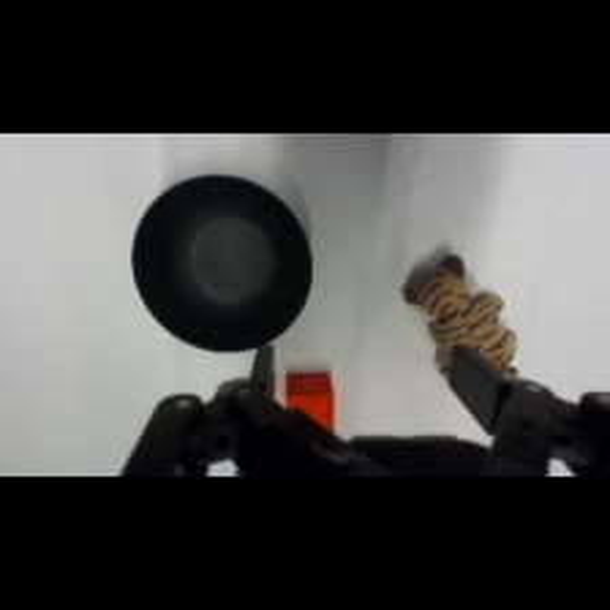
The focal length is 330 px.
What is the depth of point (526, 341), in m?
0.418
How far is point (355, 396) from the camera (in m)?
0.436
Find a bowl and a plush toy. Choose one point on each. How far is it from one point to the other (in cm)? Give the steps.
Bowl: at (221, 262), depth ≈ 37.6 cm
Plush toy: at (464, 319), depth ≈ 34.0 cm
Gap across the image ≈ 26.7 cm
Depth gap = 37.6 − 34.0 = 3.6 cm
Total distance = √(gap across the image² + depth gap²) = √(26.7² + 3.6²) = 26.9 cm
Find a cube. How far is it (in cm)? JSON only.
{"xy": [311, 396], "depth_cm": 37.9}
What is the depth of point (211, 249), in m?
0.370
